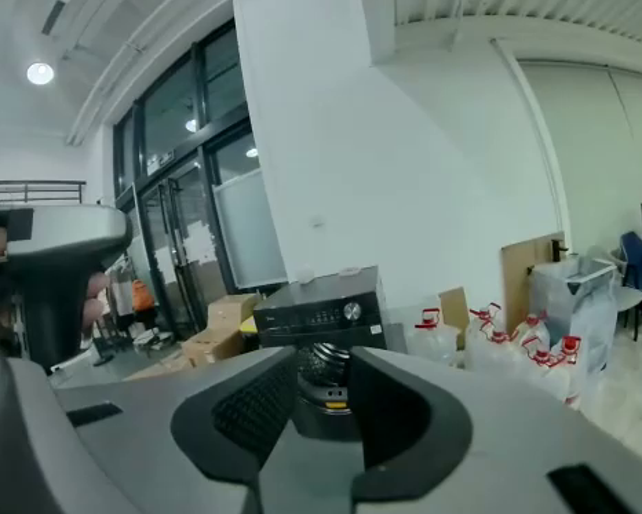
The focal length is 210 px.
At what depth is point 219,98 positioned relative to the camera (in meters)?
2.093

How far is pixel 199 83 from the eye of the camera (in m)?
2.063

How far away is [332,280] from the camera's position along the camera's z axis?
114.6 centimetres

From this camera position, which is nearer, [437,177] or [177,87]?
[437,177]

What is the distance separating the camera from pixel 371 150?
1405mm

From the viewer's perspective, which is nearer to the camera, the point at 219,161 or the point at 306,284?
the point at 306,284

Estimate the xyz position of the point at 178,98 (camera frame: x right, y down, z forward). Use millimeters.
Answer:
(-2127, -2285, 2219)

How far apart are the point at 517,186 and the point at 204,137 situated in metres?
3.160

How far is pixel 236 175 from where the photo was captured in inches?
87.42

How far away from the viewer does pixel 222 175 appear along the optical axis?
2288 millimetres

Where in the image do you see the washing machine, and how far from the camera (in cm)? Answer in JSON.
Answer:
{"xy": [320, 307], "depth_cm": 82.7}

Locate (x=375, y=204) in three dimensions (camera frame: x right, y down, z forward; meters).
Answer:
(0.401, -0.384, 1.468)

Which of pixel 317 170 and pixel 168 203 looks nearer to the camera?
pixel 317 170

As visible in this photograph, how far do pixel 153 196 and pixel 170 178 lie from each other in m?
0.502

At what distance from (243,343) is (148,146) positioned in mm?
3343

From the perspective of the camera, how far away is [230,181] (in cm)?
220.4

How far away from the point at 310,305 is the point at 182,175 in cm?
269.3

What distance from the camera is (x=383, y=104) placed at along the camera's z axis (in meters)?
1.308
